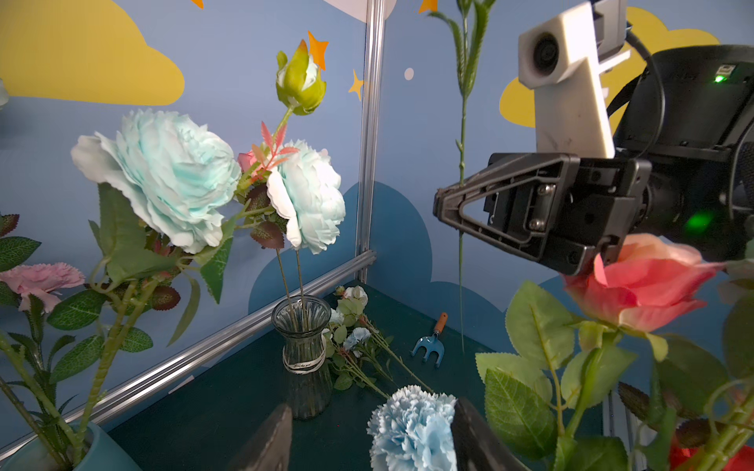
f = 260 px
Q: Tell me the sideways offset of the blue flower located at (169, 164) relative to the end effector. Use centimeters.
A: Left: 9.8 cm
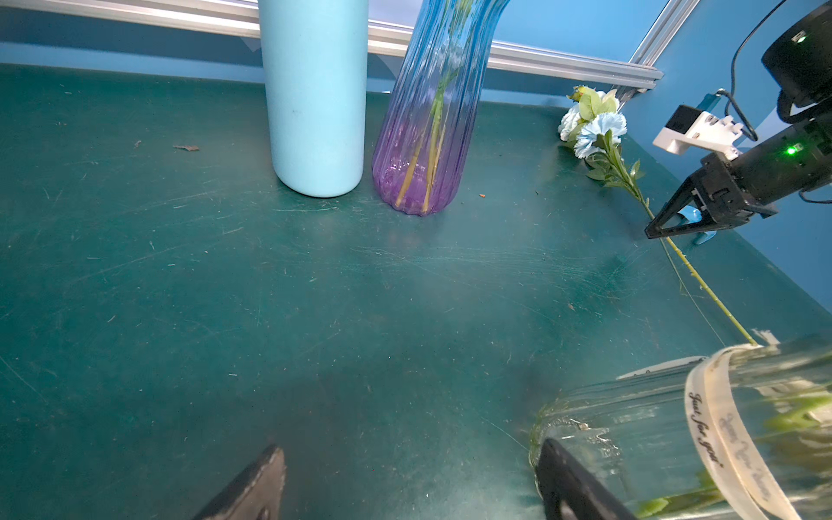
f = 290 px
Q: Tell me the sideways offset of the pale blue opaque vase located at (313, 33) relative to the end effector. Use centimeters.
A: Left: 6.9 cm
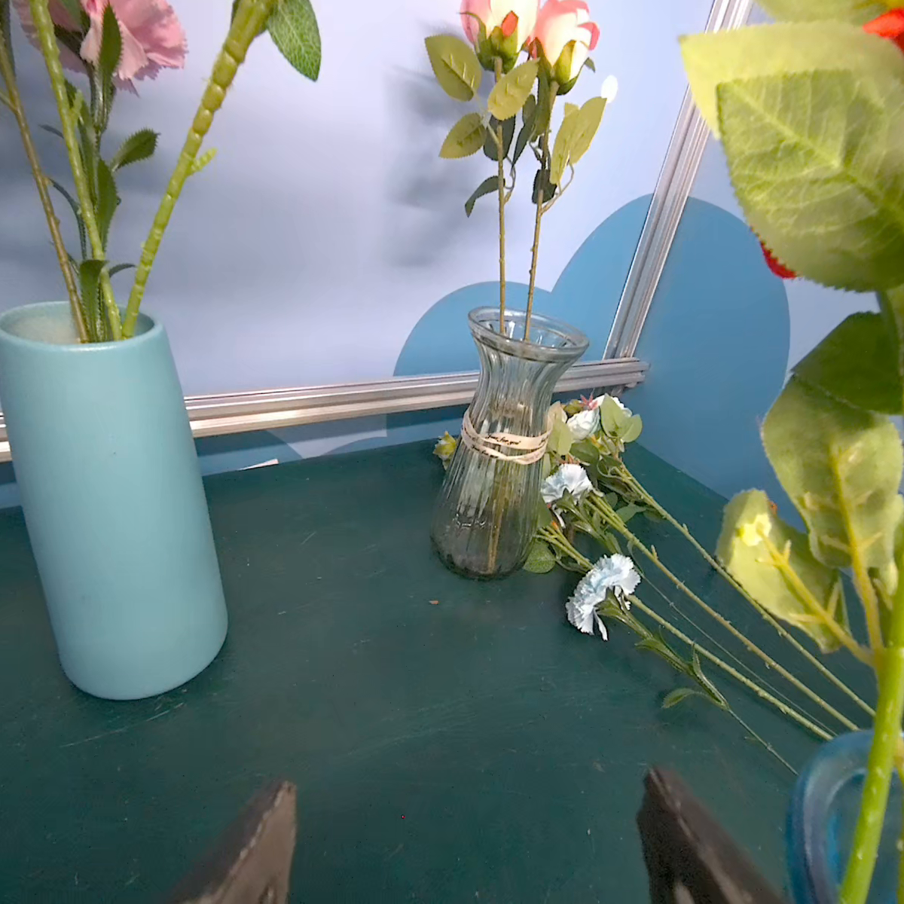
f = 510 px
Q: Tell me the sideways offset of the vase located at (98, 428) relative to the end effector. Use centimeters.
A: Left: 17.2 cm
